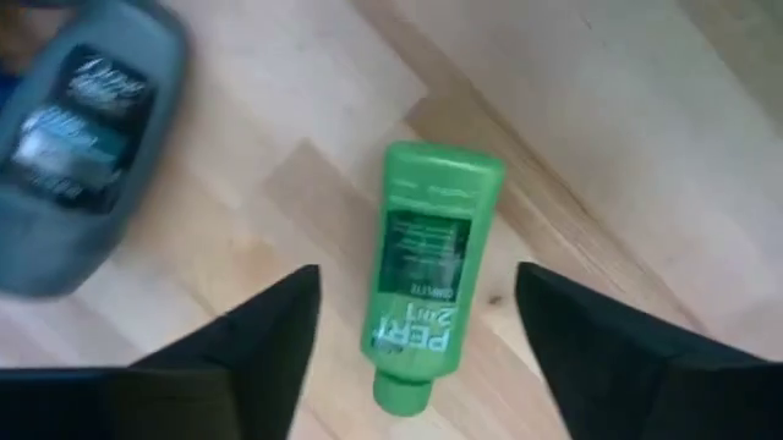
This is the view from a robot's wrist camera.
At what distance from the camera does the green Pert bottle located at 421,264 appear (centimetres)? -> 11.2cm
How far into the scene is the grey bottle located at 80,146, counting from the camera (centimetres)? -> 12.6cm
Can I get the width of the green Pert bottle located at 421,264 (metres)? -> 0.030m
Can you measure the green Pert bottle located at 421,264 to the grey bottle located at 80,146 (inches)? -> 4.5in
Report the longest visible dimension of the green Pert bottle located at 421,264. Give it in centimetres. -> 8.6cm
